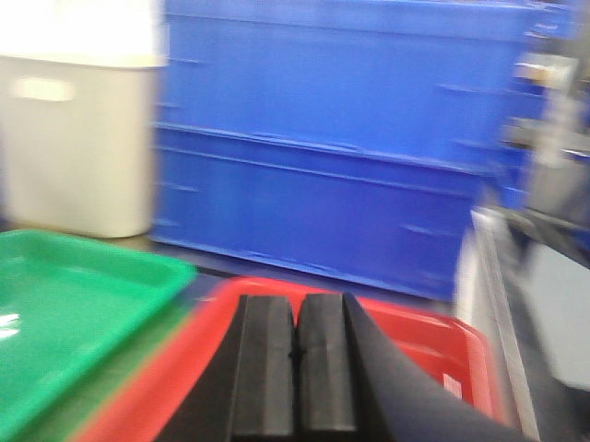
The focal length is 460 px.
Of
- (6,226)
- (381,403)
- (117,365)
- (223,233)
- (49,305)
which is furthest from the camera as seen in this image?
(6,226)

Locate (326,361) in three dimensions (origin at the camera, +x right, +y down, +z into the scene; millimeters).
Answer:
(6, 30, 88)

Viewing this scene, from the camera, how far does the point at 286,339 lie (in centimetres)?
9.2

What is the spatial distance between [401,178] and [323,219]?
4.09 inches

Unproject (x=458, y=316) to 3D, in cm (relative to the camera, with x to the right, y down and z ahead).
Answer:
(17.5, 11.7, 49.3)

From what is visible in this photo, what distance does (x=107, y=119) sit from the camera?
555 mm

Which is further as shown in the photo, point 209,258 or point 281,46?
point 209,258

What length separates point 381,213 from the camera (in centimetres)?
51.5

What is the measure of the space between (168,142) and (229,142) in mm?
83

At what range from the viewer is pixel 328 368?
86 mm

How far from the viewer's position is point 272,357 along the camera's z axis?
0.281 ft

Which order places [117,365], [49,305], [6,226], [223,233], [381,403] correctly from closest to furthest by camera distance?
[381,403], [117,365], [49,305], [223,233], [6,226]

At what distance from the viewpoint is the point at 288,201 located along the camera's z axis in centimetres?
54.5

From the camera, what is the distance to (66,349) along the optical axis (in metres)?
0.40

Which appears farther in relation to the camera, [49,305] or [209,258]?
[209,258]

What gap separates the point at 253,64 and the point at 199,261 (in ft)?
0.82

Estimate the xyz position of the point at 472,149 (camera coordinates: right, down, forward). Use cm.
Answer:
(18.2, -6.0, 47.0)

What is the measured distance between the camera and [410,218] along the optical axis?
50.7cm

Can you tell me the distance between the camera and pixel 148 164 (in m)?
0.60

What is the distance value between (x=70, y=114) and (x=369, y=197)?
1.237 feet

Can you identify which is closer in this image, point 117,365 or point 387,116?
point 117,365

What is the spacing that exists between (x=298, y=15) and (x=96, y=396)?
0.40m

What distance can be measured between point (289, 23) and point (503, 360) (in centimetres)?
39.2
